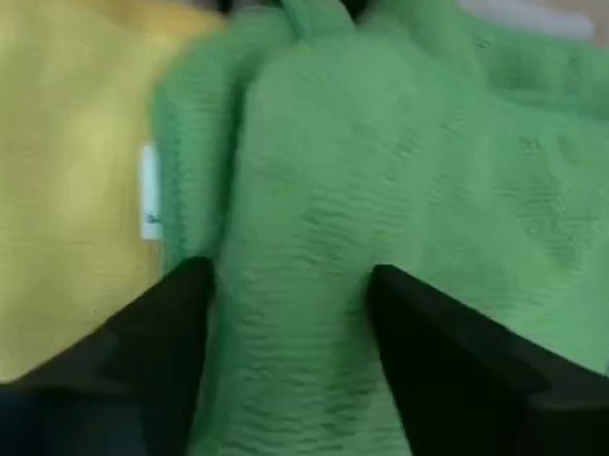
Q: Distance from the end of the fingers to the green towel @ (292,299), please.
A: 0.013 metres
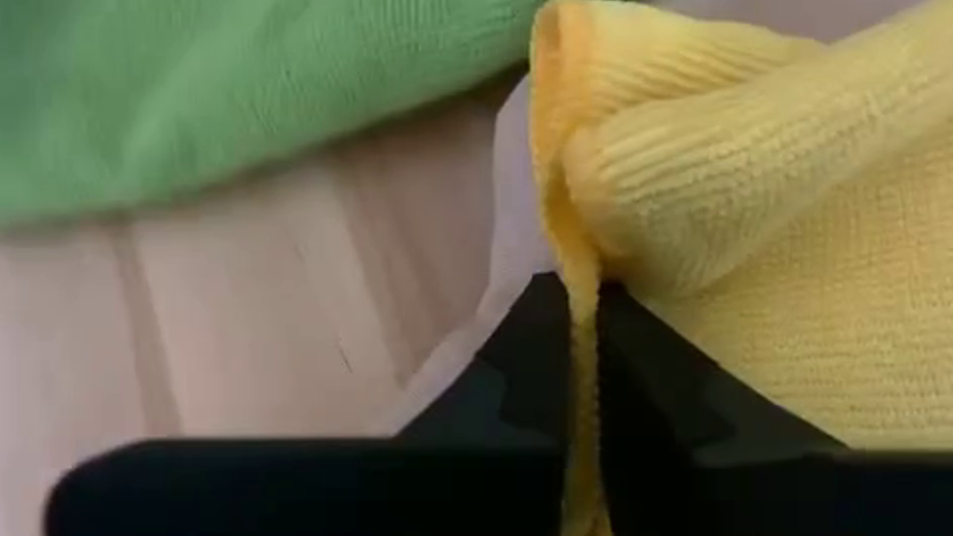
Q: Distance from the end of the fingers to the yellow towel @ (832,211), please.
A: 0.052 metres
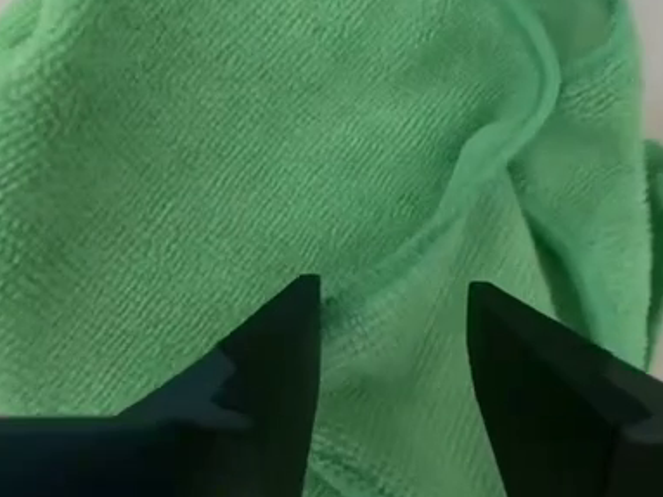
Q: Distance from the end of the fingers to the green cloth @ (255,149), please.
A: 0.046 metres
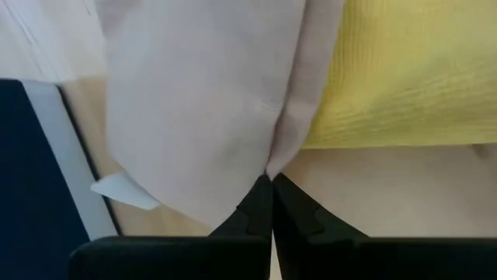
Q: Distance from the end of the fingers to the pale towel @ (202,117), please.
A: 0.056 metres
